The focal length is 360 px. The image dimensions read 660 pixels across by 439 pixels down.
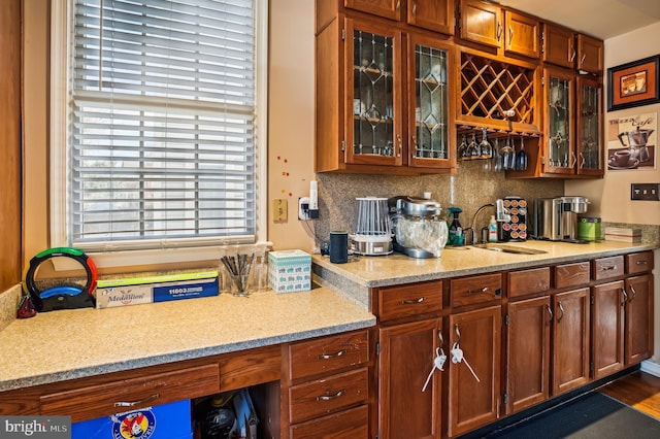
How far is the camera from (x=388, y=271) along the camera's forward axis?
1685 millimetres

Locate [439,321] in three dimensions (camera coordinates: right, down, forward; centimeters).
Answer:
(52, 48, 173)

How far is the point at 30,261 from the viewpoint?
154 centimetres

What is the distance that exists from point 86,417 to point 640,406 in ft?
9.91

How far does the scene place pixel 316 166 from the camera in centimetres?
212

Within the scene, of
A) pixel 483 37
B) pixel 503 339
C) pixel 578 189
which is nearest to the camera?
pixel 503 339

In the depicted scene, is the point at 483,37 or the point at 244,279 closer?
the point at 244,279

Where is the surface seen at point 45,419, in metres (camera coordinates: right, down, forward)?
(-0.82, 0.58, 1.05)

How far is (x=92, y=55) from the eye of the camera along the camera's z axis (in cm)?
166

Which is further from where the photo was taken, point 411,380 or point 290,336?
point 411,380

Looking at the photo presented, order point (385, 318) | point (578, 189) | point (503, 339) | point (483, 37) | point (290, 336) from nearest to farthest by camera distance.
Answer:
1. point (290, 336)
2. point (385, 318)
3. point (503, 339)
4. point (483, 37)
5. point (578, 189)

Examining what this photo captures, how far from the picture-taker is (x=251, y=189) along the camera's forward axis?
199 cm

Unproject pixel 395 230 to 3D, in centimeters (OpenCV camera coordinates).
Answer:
(40, 7, 221)

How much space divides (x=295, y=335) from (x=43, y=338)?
2.82 ft

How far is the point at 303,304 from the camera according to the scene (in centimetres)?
162

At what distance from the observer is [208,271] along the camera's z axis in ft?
6.02

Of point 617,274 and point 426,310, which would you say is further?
point 617,274

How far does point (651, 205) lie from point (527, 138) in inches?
40.4

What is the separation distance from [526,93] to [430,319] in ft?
6.20

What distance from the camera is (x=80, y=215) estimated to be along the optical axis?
1.67 m

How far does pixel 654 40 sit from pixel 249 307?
339 cm

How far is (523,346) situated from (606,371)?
0.91 metres

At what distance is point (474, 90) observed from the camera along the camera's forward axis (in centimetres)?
247
